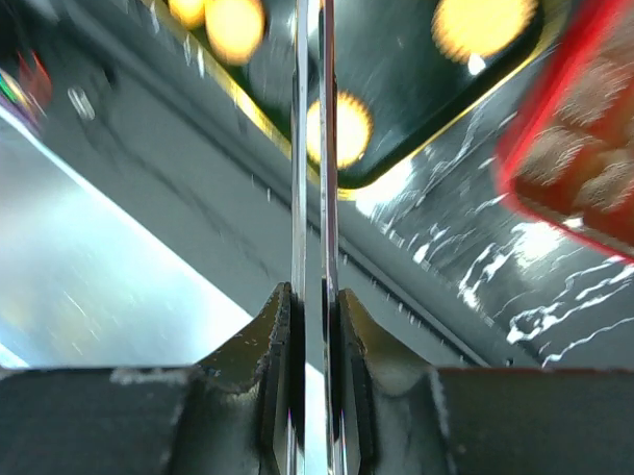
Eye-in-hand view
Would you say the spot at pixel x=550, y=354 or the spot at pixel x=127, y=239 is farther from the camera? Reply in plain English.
My answer is the spot at pixel x=127, y=239.
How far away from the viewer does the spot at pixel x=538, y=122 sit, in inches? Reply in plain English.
Approximately 8.2 inches.
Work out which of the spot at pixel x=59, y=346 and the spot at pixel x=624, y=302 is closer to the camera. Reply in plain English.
The spot at pixel x=624, y=302 is closer.
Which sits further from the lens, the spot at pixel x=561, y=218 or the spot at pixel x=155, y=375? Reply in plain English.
The spot at pixel x=561, y=218 is deeper.
